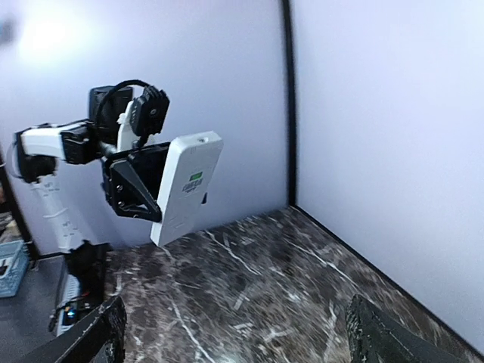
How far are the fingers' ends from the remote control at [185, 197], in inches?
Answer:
7.3
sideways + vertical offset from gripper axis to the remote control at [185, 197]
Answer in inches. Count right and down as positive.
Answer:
(-2.1, 1.7)
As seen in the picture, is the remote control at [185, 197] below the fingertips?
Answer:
no
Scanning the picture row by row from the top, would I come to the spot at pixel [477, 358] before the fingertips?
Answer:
no
